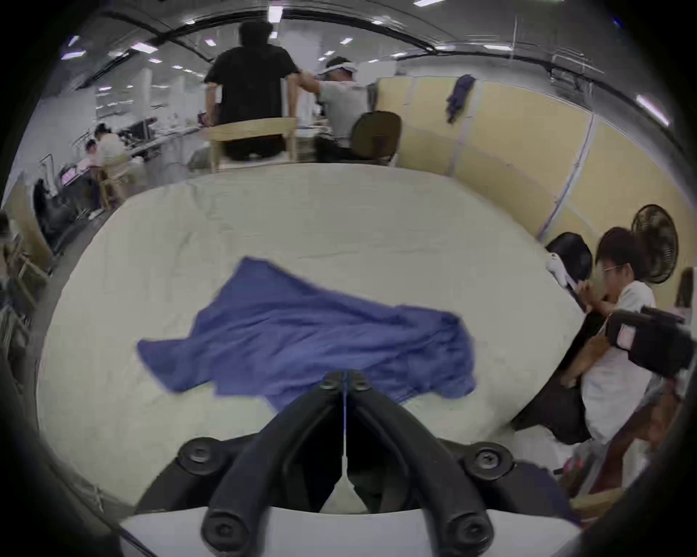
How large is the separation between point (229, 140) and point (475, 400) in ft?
4.427

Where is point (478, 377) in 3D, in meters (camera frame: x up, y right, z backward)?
(-0.166, 0.220, -0.280)

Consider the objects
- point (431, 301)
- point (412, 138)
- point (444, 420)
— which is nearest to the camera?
point (444, 420)

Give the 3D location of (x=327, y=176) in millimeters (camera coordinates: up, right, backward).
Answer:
(436, -88, -796)

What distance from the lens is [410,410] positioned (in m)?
0.243

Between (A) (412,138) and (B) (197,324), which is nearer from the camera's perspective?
(B) (197,324)

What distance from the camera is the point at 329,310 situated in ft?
1.122

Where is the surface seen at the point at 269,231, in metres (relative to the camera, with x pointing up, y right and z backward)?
(0.120, -0.194, -0.476)

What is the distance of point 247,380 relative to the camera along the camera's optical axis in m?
0.243

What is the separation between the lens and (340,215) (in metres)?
0.566

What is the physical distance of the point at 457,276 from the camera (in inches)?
17.72

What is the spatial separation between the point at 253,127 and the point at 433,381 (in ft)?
3.890

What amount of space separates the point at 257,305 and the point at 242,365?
0.354ft

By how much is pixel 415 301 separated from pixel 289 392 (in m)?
0.272

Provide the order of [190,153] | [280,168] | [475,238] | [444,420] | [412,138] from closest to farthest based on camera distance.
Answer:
1. [444,420]
2. [475,238]
3. [280,168]
4. [190,153]
5. [412,138]

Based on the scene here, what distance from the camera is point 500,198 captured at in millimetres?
1171

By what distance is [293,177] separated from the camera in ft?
2.458

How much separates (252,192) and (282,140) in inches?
27.06

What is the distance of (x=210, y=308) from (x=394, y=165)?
7.895 feet

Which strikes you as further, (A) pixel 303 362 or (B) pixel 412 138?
(B) pixel 412 138

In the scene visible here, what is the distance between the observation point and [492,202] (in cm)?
123.9

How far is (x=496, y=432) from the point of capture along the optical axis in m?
0.211

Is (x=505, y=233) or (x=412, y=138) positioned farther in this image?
(x=412, y=138)
